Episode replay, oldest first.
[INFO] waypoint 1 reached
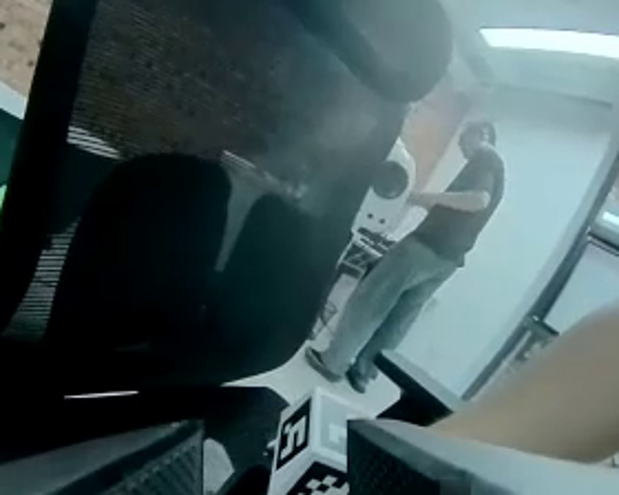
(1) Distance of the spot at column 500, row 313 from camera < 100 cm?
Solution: no
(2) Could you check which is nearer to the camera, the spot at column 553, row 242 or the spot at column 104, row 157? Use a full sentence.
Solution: The spot at column 104, row 157 is closer to the camera.
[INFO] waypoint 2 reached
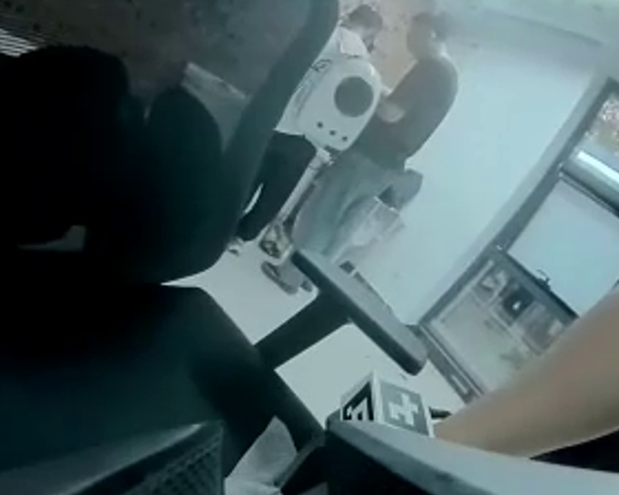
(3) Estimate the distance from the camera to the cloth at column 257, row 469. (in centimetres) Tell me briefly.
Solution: It's roughly 35 cm from the lens.
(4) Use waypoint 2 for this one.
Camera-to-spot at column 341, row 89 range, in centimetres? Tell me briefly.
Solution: It's roughly 144 cm from the lens.
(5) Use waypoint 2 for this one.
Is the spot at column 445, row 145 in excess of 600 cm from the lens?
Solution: no
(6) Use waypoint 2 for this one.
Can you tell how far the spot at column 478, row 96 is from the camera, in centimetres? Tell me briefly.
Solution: 247 cm, roughly.
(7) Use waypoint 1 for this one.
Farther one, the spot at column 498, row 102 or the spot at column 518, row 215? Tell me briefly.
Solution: Looks like the spot at column 498, row 102.
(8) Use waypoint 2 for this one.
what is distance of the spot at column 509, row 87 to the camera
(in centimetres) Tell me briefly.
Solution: Roughly 231 cm from the viewpoint.
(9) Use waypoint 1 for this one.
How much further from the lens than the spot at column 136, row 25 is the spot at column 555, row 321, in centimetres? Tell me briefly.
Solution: Estimated 204 cm.
